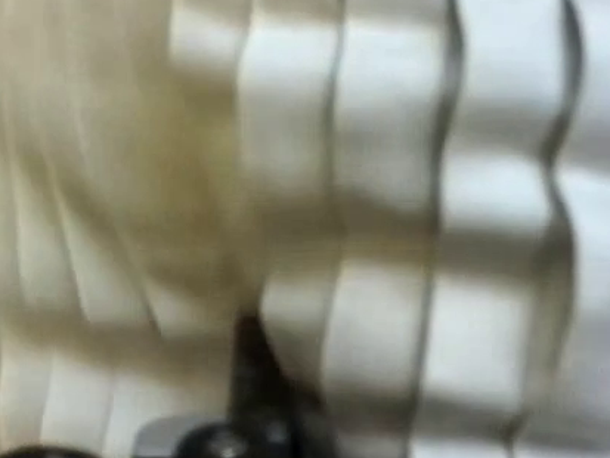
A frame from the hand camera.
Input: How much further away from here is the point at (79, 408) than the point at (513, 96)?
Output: 45 mm
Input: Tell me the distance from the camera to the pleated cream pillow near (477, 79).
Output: 130 mm
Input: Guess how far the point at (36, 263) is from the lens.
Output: 174 mm
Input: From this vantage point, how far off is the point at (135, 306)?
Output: 169 mm
